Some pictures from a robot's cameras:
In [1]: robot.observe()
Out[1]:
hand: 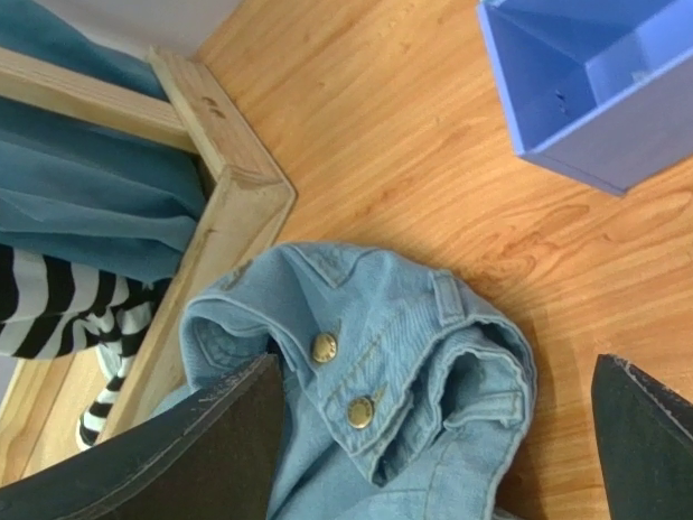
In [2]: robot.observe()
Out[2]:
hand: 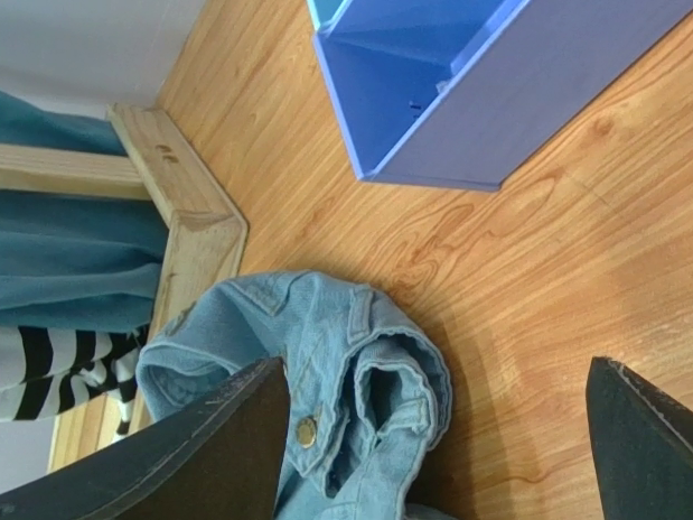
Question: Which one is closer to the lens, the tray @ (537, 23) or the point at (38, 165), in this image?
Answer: The tray @ (537, 23).

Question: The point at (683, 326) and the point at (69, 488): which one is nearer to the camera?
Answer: The point at (69, 488).

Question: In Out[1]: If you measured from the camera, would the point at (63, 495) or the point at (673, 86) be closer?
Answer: The point at (63, 495).

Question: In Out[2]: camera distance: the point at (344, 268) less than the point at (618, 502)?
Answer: No.

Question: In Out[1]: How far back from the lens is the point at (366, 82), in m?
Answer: 0.491 m.

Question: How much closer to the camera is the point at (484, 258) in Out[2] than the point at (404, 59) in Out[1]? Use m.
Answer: 0.128 m.

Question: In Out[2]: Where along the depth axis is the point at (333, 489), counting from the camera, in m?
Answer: 0.397 m.

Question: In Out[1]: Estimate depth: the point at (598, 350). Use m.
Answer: 0.312 m.

